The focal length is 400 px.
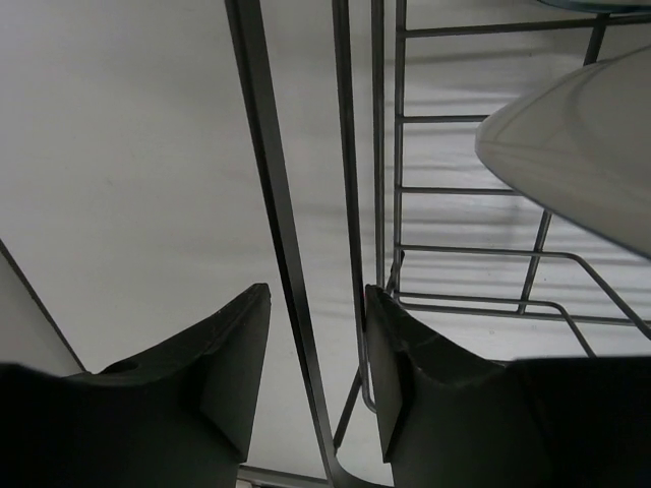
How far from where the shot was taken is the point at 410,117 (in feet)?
0.565

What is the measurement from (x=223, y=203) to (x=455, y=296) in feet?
0.467

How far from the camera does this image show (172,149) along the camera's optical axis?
20.4 centimetres

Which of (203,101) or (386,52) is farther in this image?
(203,101)

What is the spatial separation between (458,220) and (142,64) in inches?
6.52

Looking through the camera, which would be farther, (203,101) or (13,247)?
(13,247)

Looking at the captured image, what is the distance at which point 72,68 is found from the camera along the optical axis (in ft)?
0.608

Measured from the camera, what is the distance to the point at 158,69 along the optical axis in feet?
0.586

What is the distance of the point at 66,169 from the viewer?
0.224 m

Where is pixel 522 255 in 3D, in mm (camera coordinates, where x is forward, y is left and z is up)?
(207, -101, -3)

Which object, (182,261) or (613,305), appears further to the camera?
(182,261)

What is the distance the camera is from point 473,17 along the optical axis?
0.146 metres

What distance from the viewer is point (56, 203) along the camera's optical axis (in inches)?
9.54

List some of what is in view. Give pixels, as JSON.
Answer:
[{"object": "rim wire", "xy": [267, 173]}]

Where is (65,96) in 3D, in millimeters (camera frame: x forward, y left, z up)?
(195, 130, 76)

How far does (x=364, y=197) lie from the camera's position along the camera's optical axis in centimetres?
20.2

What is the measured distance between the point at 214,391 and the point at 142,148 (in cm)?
17.0

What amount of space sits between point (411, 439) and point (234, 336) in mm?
46
